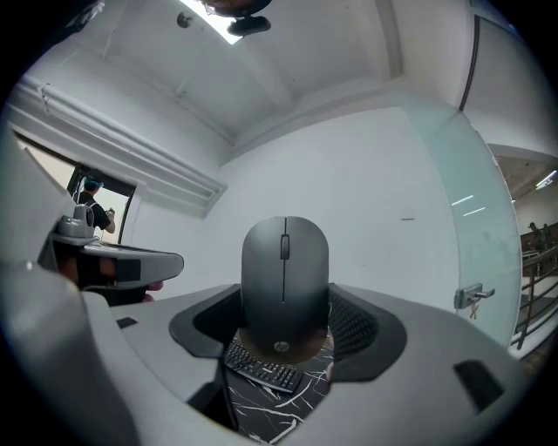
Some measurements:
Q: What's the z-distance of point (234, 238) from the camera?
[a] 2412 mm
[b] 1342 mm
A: b
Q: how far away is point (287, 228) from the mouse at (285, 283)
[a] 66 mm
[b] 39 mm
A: b
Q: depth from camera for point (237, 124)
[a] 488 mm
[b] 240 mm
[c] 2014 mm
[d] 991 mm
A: c
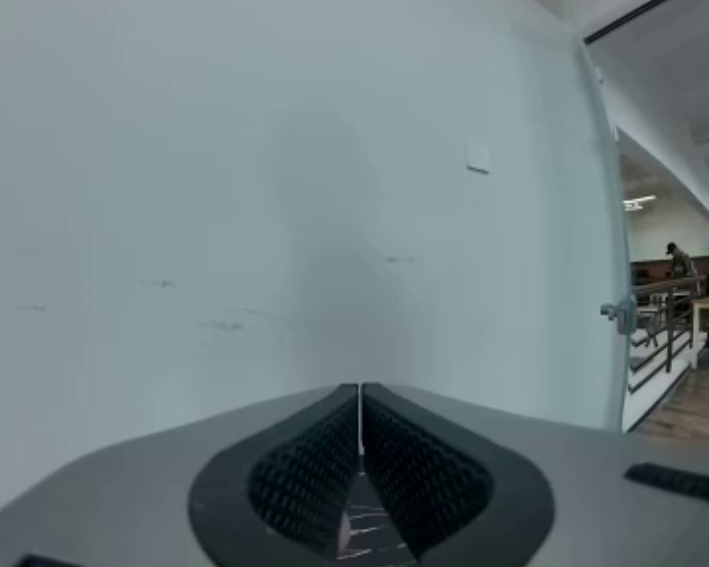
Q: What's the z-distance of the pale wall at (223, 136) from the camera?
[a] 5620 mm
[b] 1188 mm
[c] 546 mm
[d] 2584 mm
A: c
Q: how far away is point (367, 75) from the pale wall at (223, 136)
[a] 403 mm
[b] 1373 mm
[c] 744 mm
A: a
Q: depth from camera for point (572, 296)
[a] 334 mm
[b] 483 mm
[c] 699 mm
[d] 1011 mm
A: d
